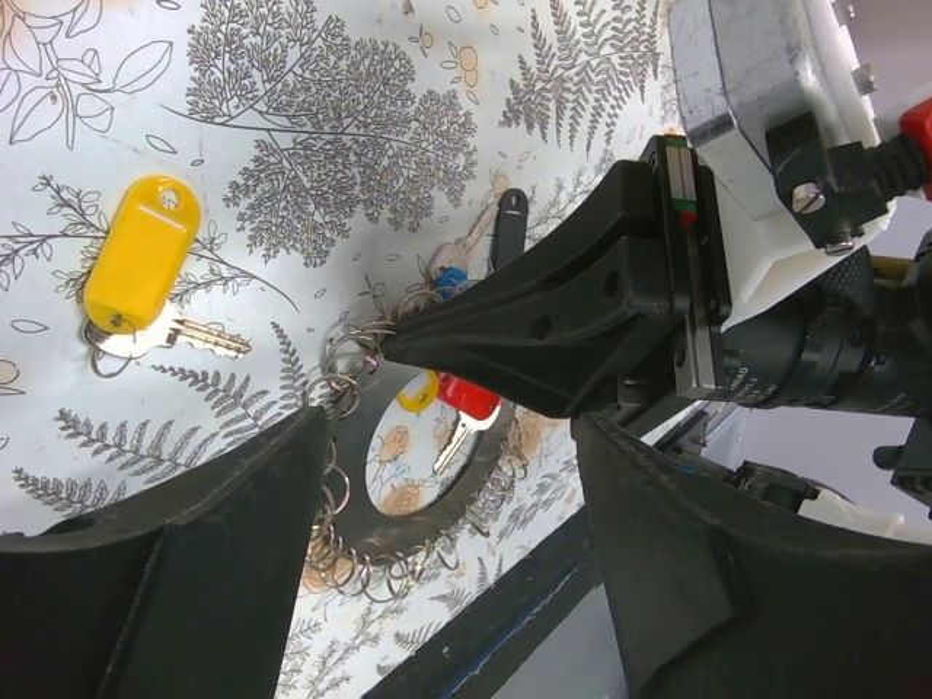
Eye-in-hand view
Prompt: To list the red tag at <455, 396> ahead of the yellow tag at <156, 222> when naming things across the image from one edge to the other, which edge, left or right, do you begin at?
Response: right

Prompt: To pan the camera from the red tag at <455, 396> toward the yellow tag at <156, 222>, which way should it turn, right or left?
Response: left

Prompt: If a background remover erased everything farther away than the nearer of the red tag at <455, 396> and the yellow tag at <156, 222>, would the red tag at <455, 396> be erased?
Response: yes

